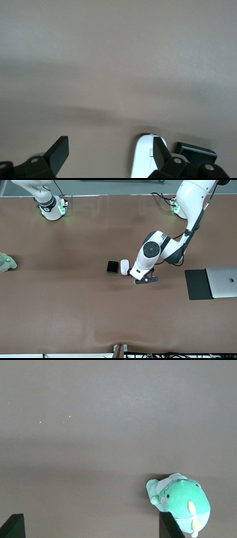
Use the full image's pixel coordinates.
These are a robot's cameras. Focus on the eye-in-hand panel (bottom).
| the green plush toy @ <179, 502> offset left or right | 16.3 cm to the right |
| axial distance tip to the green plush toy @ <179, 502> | 29.1 cm |
